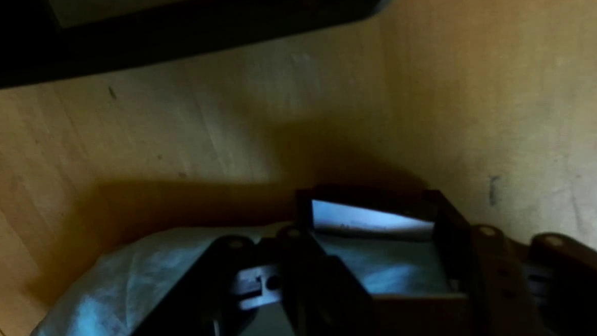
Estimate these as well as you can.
Which is further into the scene, pixel x=49, y=104 or pixel x=555, y=246? Reply in plain English.
Pixel x=49, y=104 is farther.

Where in the image can you see the blue cloth? Don't guess: give 'N/A' if it isn't shown.
x=100, y=297

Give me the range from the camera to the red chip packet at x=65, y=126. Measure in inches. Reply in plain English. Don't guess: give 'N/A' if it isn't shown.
N/A

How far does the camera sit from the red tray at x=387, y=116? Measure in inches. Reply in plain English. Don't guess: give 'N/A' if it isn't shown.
N/A

